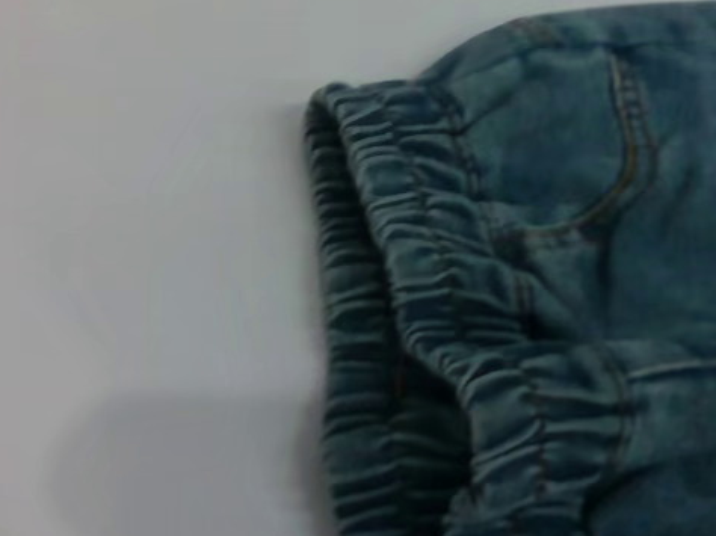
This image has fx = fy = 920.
Q: For the log: distance between the gathered waistband located at (461, 358) and the spot at pixel (378, 533)? Give it in millimetres.
A: 52
Q: I'm checking: the gathered waistband located at (461, 358) further than 120mm from the camera?
A: Yes
Q: What's the range from the camera to the spot at pixel (499, 178)? Give it in millimetres.
A: 311
Q: Can you measure the spot at pixel (23, 429) to the spot at pixel (265, 231)? Give it in millimetres.
A: 94
Q: Tell me how far into the scene the spot at pixel (23, 429) sits, measured from the camera. Give it in millimetres.
A: 243
